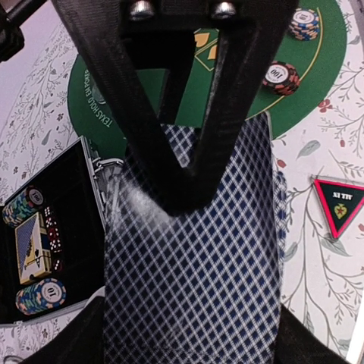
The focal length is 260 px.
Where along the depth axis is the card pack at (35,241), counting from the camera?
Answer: Approx. 12.3 inches
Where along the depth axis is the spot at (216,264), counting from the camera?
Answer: Approx. 3.0 inches
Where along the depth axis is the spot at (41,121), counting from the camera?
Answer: Approx. 17.3 inches
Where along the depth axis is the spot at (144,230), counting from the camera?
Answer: Approx. 3.3 inches
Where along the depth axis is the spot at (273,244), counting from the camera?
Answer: Approx. 2.9 inches
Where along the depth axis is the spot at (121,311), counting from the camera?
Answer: Approx. 3.0 inches
